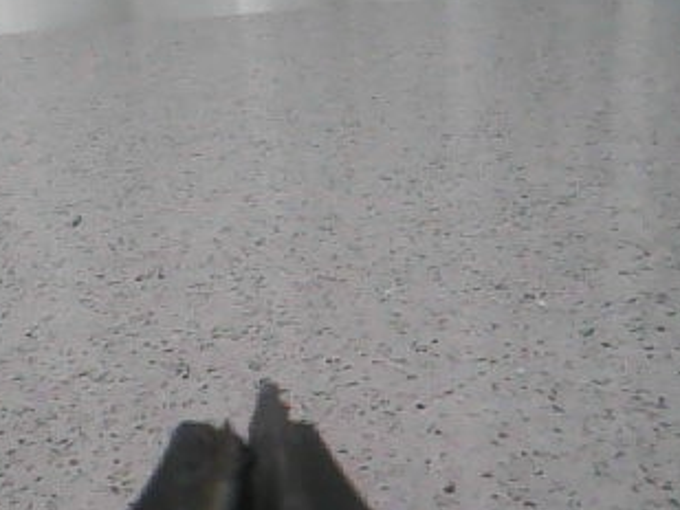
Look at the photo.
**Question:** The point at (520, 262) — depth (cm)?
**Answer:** About 34.4 cm.

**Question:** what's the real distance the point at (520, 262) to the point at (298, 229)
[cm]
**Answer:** About 8.0 cm.

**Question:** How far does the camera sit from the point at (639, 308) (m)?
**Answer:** About 0.314 m.

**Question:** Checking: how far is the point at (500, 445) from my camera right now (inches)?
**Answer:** About 10.1 in.

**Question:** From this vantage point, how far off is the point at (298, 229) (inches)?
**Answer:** About 14.9 in.

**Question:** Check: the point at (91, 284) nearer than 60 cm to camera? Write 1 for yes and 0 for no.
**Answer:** 1

